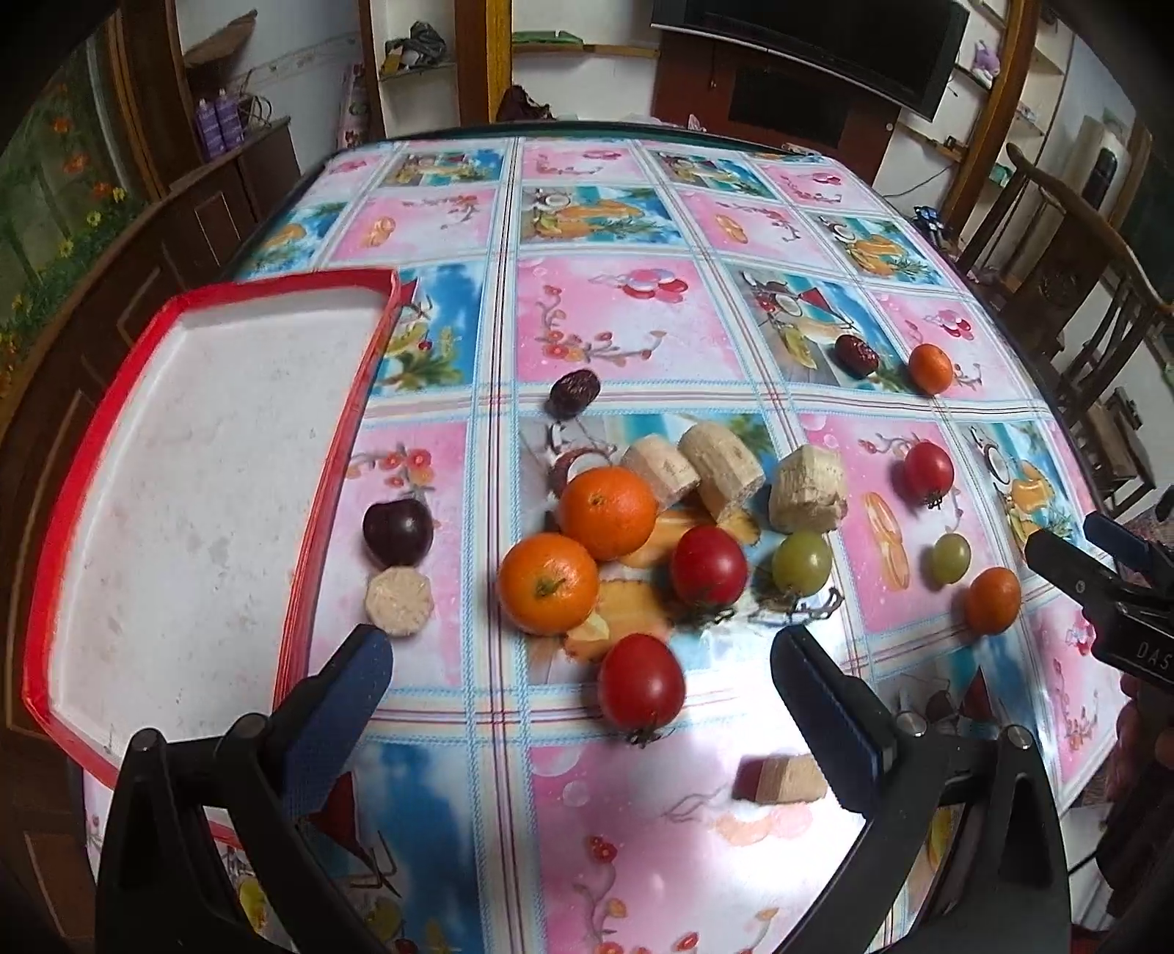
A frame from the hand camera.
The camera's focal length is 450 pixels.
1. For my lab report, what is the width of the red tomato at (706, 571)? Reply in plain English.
For the red tomato at (706, 571), the width is 2.8 cm.
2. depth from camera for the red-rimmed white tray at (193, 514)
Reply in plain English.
The red-rimmed white tray at (193, 514) appears at a camera distance of 16.4 cm.
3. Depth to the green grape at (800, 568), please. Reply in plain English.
The green grape at (800, 568) lies at roughly 15.7 cm from the camera.
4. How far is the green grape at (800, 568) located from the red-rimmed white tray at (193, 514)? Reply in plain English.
distance from the green grape at (800, 568) to the red-rimmed white tray at (193, 514) is roughly 27.9 cm
